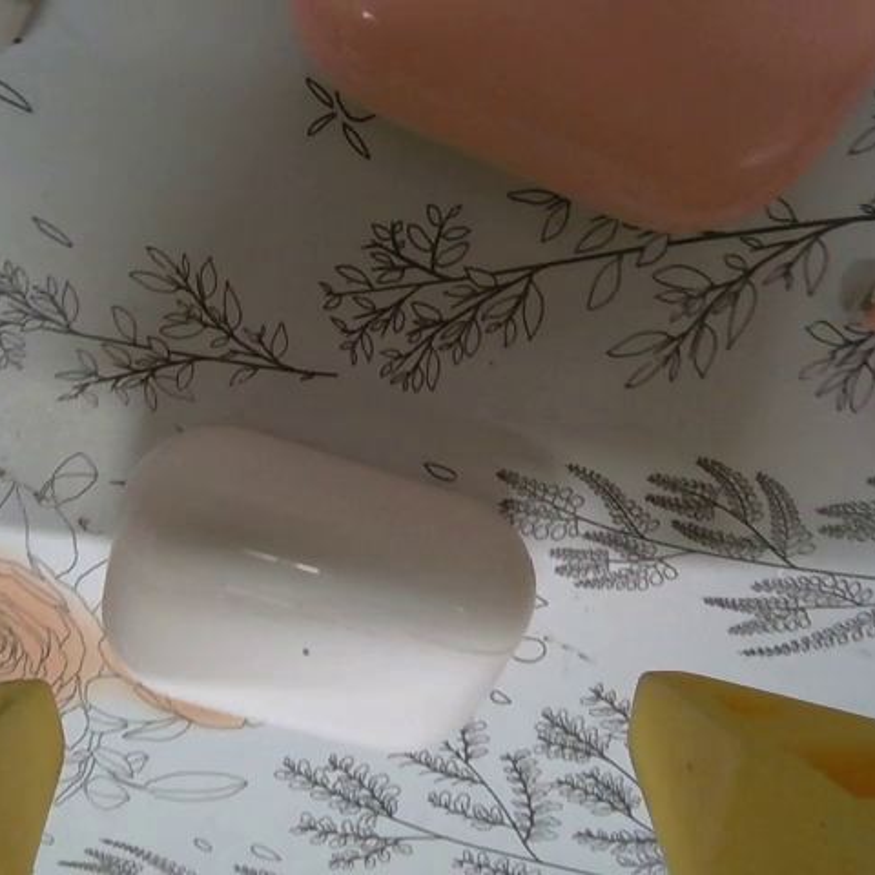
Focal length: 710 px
> Is the 8 centimetres opening of the gripper wide enough for the closed white case @ 318,584? Yes or no?
Yes.
> Which direction on screen, down or up, brings the pink case @ 606,92 to the closed white case @ 318,584?
Down.
> left or right: which way does the pink case @ 606,92 go to reach the closed white case @ 318,584?
Left.
